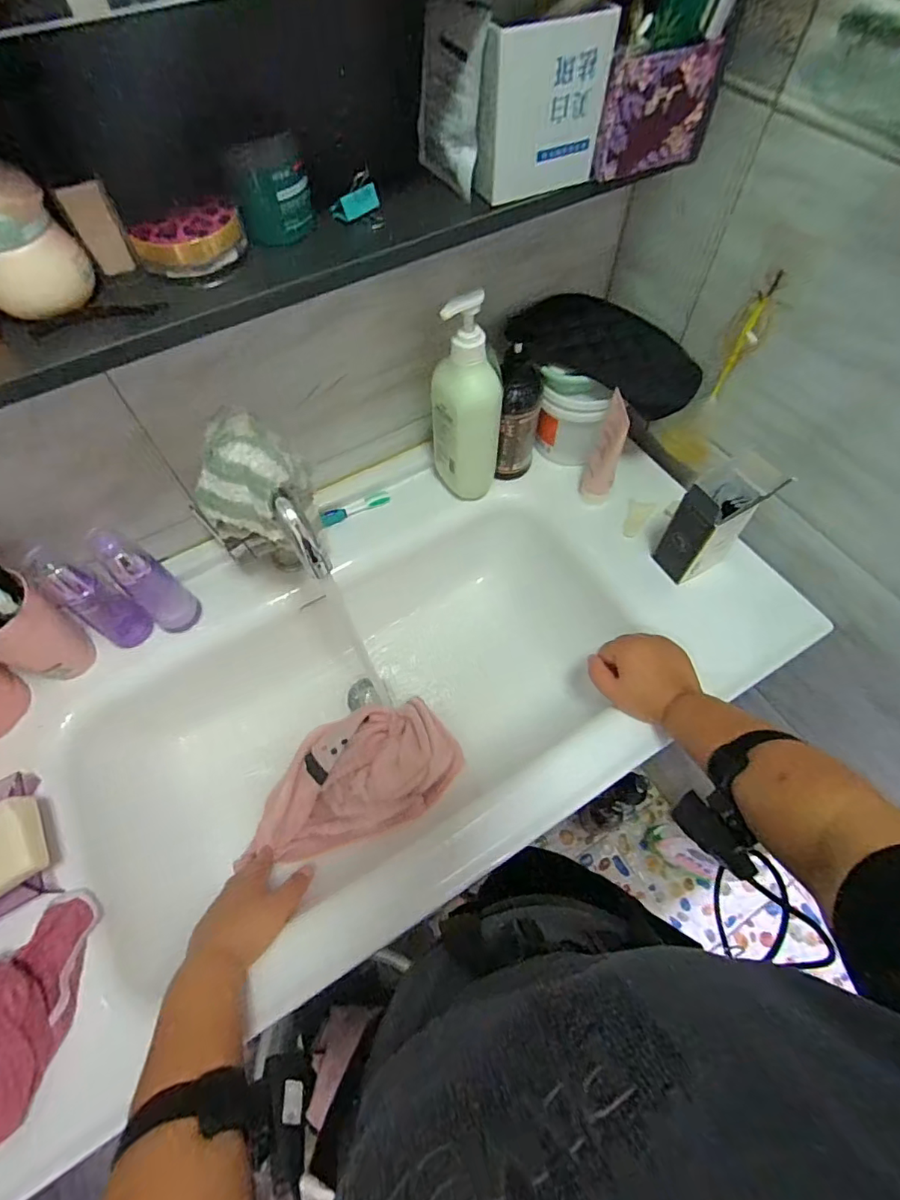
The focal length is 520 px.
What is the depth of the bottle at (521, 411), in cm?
66.0
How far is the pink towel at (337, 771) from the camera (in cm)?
63.8
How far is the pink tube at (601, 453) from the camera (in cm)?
64.8
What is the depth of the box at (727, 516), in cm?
59.7
